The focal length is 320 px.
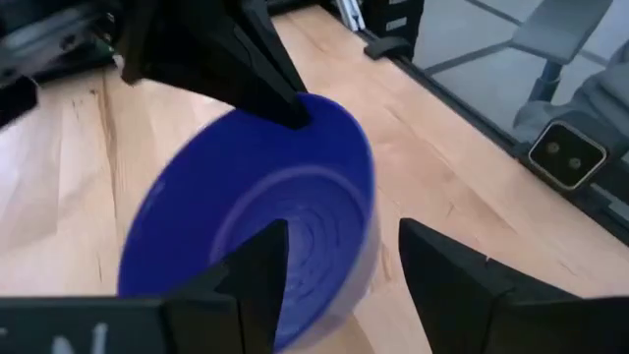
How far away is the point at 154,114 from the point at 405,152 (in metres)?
0.28

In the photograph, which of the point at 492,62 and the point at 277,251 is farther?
the point at 492,62

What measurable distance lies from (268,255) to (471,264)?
4.7 centimetres

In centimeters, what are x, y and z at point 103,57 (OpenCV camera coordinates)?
(-28.6, -16.4, 42.2)

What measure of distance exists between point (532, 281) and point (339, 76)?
0.35 metres

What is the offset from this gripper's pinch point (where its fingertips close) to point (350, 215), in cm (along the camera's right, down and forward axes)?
(0.5, -0.3, 3.3)

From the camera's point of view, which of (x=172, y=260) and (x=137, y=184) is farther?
(x=137, y=184)

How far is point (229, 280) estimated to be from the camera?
64mm

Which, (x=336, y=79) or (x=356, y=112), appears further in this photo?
(x=336, y=79)

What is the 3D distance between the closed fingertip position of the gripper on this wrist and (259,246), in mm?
37

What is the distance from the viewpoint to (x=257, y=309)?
0.07 m

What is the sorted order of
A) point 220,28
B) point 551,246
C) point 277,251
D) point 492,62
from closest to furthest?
1. point 277,251
2. point 220,28
3. point 551,246
4. point 492,62

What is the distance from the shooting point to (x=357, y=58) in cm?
40.7

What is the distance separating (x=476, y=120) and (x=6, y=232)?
0.44 m

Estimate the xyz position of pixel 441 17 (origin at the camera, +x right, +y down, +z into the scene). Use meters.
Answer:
(0.914, -1.196, 2.315)

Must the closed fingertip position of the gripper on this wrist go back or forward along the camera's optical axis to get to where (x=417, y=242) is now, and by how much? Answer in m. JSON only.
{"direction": "back", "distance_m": 0.022}

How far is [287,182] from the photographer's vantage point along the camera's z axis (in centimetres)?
16.2

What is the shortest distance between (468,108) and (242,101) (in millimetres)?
271

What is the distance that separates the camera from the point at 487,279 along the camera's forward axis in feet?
0.21

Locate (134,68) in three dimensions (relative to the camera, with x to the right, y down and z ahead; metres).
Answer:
(-0.071, -0.044, 0.123)

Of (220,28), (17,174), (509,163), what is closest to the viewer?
(220,28)

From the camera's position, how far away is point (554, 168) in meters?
0.25

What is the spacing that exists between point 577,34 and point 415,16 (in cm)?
26.5

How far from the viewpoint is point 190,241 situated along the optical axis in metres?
0.16

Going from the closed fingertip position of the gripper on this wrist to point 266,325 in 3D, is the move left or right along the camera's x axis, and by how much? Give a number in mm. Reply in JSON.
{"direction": "left", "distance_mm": 22}

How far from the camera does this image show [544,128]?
0.25 meters

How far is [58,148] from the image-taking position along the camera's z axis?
331 mm
